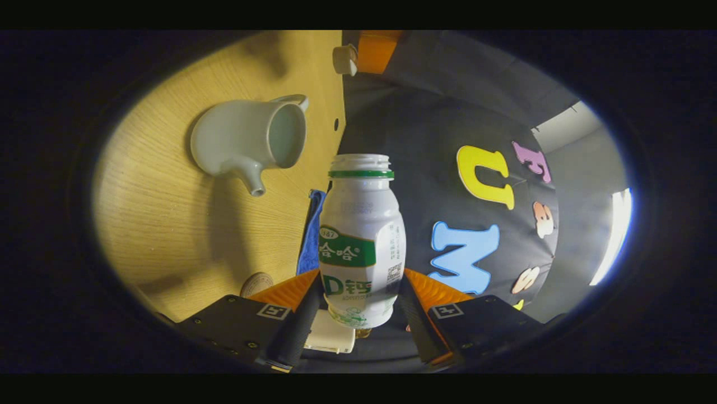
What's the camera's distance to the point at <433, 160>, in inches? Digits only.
27.2
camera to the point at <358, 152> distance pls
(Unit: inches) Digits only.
28.8
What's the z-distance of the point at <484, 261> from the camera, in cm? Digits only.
64.9
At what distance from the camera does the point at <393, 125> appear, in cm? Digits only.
69.4
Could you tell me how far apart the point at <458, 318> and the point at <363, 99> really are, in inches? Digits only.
36.1
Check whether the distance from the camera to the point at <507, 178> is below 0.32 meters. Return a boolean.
False
